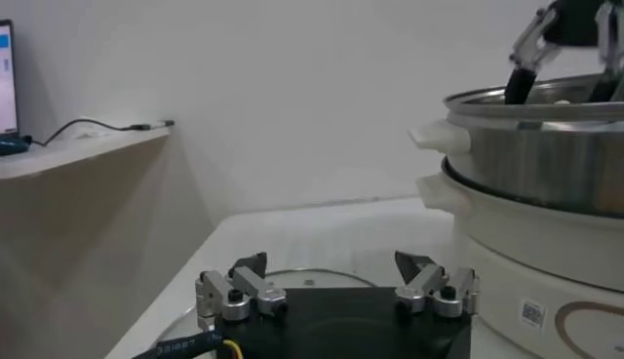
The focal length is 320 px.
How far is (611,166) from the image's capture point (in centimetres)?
19.9

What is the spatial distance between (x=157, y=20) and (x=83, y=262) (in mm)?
645

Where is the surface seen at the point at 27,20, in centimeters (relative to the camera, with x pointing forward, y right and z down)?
(69.3, -61.6, -35.4)

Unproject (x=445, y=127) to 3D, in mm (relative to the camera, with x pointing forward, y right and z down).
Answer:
(310, 129, -56)

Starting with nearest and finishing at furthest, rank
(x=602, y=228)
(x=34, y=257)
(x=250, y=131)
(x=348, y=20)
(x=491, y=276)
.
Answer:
(x=602, y=228) < (x=491, y=276) < (x=348, y=20) < (x=250, y=131) < (x=34, y=257)

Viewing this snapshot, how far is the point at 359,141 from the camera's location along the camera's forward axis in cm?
67.3

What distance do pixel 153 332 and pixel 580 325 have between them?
42.8 cm

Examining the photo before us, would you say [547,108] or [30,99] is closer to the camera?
[547,108]

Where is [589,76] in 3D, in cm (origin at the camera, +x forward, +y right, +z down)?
(40.5, 35.2, -13.7)

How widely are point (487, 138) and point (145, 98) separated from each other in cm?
69.5

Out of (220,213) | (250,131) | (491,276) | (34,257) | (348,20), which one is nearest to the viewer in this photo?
(491,276)

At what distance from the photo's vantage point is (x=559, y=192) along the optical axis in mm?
221

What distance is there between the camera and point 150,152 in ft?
2.421

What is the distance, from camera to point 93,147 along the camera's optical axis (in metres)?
0.489

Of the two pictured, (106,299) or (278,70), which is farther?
(106,299)

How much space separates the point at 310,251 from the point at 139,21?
58.6 centimetres

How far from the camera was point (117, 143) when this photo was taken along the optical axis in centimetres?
54.0

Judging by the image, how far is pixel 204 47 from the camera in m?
0.661

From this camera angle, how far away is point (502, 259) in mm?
275

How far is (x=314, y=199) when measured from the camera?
28.30 inches

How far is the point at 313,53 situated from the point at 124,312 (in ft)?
2.749

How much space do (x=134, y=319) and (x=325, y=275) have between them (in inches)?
28.21

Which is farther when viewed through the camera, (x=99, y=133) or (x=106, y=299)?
(x=106, y=299)
